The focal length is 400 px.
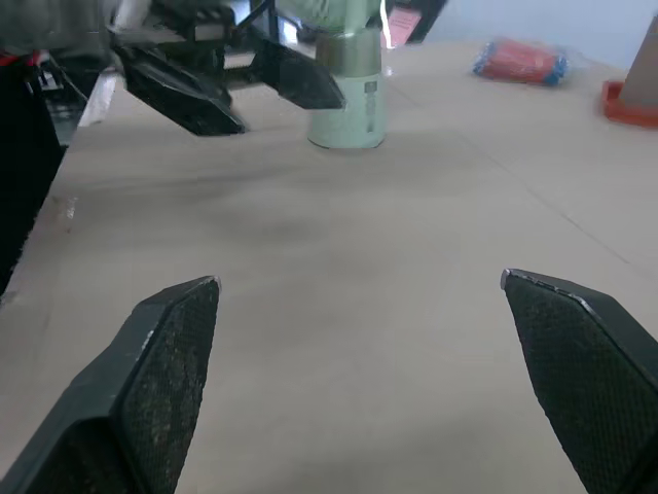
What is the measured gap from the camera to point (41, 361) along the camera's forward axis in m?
0.20

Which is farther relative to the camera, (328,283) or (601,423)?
(328,283)

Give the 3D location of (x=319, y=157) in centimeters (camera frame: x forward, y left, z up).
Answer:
(36.4, 0.7, 8.7)

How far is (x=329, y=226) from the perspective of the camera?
27.9 centimetres

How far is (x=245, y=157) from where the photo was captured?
0.36m

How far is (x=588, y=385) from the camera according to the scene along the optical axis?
0.07m

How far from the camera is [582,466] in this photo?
2.76 inches

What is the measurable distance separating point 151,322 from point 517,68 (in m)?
0.59

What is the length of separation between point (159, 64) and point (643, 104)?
18.94 inches

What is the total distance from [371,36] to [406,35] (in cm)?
69.9

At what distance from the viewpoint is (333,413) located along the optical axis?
164mm

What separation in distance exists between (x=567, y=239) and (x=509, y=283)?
0.680ft

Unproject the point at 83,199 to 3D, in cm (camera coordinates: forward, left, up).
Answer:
(32.0, 19.7, 4.5)

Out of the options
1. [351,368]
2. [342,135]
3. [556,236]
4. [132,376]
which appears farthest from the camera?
[342,135]

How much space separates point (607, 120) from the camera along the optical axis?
438 mm

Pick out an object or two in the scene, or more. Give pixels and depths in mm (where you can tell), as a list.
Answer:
- fan [349,103]
- red packet [519,61]: 521 mm
- orange-red tray [632,117]: 418 mm

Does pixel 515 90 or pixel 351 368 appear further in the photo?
pixel 515 90

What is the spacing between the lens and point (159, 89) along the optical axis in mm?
202
